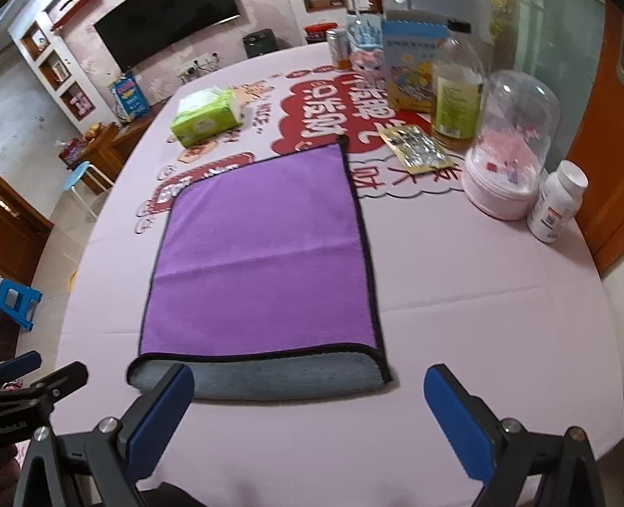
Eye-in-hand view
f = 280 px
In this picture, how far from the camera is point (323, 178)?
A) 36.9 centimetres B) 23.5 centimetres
A)
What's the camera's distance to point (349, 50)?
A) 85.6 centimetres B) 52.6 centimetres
B)
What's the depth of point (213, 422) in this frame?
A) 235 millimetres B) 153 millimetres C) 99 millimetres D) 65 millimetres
A)
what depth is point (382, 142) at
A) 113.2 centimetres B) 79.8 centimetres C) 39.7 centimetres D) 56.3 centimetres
C)
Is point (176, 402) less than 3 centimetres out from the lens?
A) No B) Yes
A)
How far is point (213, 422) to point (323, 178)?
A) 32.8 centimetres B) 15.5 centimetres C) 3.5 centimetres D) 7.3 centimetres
A)
